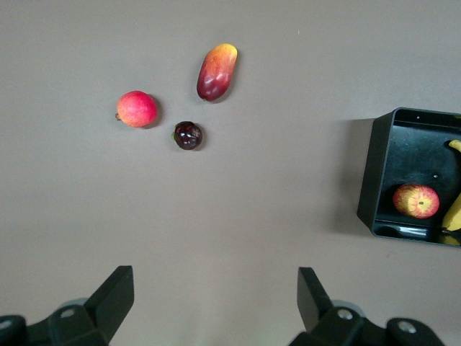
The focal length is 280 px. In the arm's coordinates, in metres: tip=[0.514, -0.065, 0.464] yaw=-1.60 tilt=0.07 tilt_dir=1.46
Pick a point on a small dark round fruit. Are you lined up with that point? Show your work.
Small dark round fruit: pixel (188, 135)
Going straight down, the gripper lands at: (243, 186)
Offset right in the picture ≈ -0.108 m
Offset up in the picture ≈ 0.114 m
Picture right, in the arm's axes = (cos(yaw), sin(yaw)) = (cos(-1.60), sin(-1.60)) = (-0.029, -1.000)
Picture up, in the arm's axes = (-sin(yaw), cos(yaw)) = (1.000, -0.029)
Move = offset right × picture right + offset up × picture up = -0.108 × (-0.029, -1.000) + 0.114 × (1.000, -0.029) = (0.117, 0.105) m
New position = tip + move = (0.514, -0.065) + (0.117, 0.105) = (0.631, 0.040) m
Distance to move = √(0.117² + 0.105²) = 0.157 m
Lined up (within 0.02 m)? 0.157 ≥ 0.02, so no
